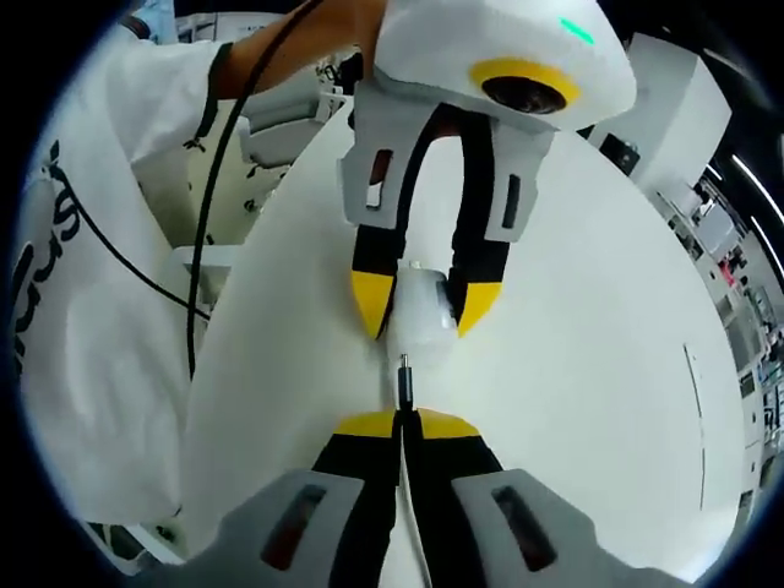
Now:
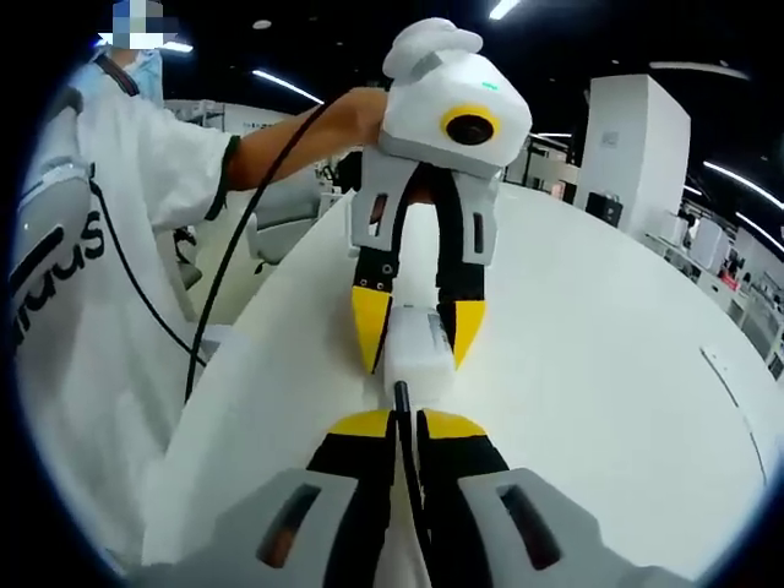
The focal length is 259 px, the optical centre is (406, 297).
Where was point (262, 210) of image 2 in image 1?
[252, 112]
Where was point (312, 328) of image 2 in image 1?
[309, 276]
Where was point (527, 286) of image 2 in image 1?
[535, 235]
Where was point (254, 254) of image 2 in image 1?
[246, 158]
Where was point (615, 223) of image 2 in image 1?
[628, 171]
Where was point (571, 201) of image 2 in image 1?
[586, 136]
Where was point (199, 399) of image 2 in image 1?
[201, 370]
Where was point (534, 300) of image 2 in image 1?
[540, 255]
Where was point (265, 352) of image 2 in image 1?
[261, 308]
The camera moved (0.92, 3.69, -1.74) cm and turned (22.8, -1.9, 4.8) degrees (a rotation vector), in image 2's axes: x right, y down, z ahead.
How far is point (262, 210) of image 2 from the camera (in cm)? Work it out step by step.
In image 1: (252, 112)
Lens distortion: too large to triangulate
Depth: about 118.9 cm
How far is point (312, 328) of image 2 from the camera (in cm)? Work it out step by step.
In image 1: (309, 276)
Lens distortion: small
Corrected for the turn = (309, 276) rotated by (-22.8, 1.9, -4.8) degrees = (317, 390)
Shift in y = 390 - 328 = 62 px
Pixels from centre = 390 - 297 = 93 px
Depth = (focal length * move down - pixels from centre * move ahead) / shift = (259 * 3.69 - 93 * (-1.74)) / 62 = (955.71 - (-161.82)) / 62 = 1117.53 / 62 = 18.0 cm
